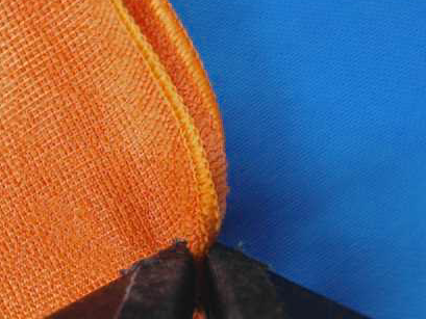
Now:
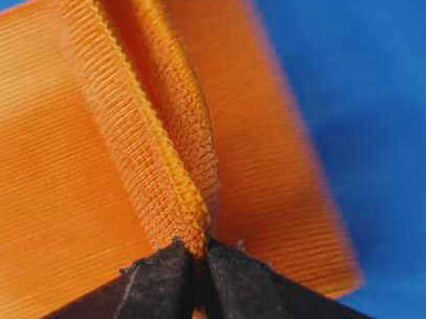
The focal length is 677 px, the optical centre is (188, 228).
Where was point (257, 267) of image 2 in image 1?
on the gripper
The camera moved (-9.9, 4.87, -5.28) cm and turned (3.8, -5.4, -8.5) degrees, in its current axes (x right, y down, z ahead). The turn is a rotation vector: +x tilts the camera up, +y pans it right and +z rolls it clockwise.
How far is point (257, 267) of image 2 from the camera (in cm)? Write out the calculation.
Same point in image 1: it moves with the camera, so can't triangulate
Depth by eye ≈ 13.2 cm
